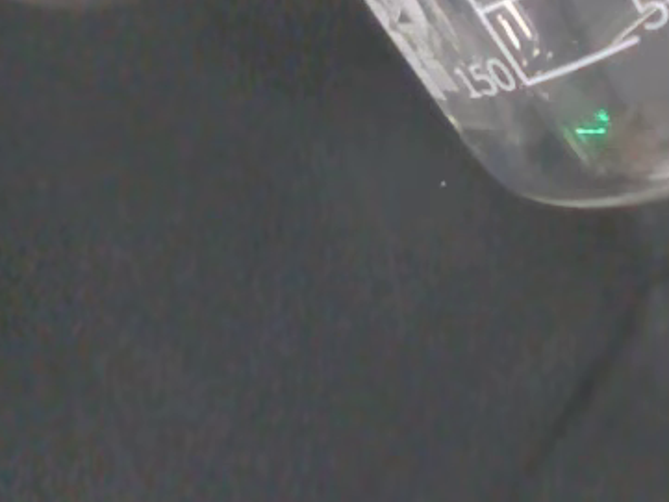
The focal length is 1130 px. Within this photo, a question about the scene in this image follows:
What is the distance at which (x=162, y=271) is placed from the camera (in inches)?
10.42

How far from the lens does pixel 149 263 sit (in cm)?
26.3

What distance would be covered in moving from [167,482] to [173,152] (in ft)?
0.254

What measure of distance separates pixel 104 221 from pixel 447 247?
0.098 meters

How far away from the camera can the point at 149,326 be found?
26.4cm

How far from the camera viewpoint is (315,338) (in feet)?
0.947

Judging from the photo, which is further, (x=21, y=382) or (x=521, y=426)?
(x=521, y=426)

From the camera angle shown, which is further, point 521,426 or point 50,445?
point 521,426

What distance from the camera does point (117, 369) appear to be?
0.261 meters

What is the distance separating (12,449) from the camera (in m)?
0.250

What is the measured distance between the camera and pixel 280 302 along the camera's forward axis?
28.2 centimetres

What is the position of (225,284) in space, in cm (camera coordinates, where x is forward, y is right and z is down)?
(27.4, -2.6, 0.8)

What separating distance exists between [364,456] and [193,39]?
0.117 meters

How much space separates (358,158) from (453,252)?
4.0 cm

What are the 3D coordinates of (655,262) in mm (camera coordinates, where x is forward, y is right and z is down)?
(351, 99, 3)

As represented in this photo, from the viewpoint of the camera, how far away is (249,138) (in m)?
0.274

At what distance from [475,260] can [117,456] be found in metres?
0.111

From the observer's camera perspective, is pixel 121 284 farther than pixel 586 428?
No

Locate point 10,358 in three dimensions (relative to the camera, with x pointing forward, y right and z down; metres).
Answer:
(0.248, -0.070, 0.023)

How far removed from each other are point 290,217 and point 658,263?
0.435 ft

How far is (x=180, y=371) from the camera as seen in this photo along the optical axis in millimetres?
269
